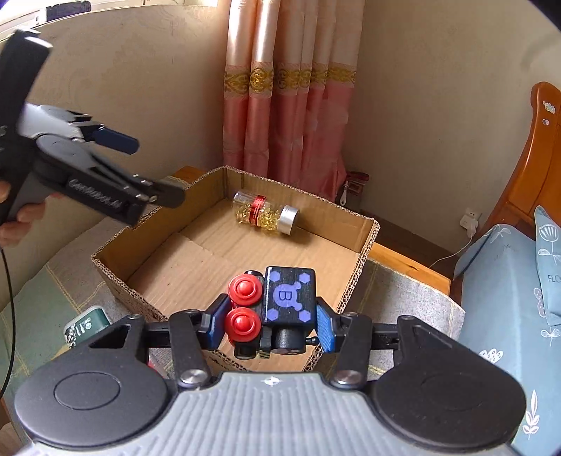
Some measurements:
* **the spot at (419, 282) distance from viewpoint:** 34.2 cm.
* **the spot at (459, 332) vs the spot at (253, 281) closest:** The spot at (253, 281).
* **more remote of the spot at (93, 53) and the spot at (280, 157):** The spot at (280, 157).
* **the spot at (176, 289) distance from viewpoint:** 29.6 cm.
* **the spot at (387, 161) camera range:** 104.3 cm.
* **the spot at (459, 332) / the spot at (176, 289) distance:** 40.4 cm.
